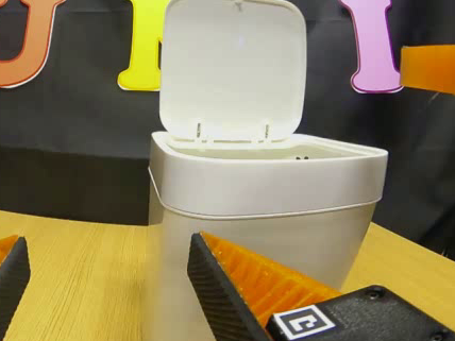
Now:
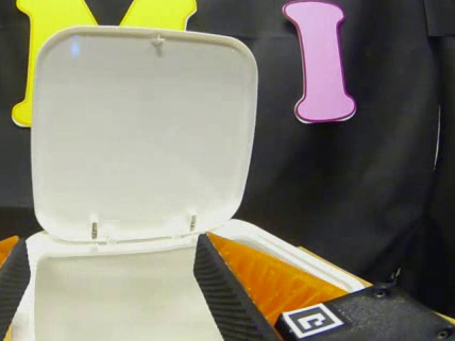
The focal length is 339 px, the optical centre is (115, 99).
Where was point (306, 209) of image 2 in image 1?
hidden
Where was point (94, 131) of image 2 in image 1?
[201, 63]
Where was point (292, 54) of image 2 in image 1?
[347, 34]
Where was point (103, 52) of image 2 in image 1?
[207, 13]
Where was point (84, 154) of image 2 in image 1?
[195, 79]
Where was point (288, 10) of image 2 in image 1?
out of view
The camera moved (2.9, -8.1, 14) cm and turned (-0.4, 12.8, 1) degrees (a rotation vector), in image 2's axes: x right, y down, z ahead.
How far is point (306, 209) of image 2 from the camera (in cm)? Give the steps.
Same point in image 1: hidden, so can't triangulate
Depth by eye ~ 64.1 cm
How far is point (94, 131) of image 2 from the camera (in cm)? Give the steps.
Same point in image 1: (201, 63)
Lens distortion: too large to triangulate
Depth by eye ~ 26.7 cm
